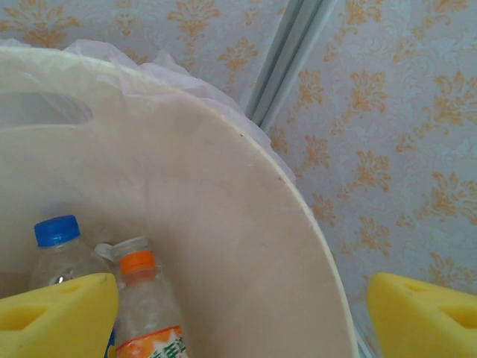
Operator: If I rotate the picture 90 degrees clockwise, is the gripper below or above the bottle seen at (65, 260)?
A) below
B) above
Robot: A)
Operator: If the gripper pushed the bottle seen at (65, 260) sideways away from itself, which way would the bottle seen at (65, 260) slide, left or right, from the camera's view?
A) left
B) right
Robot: A)
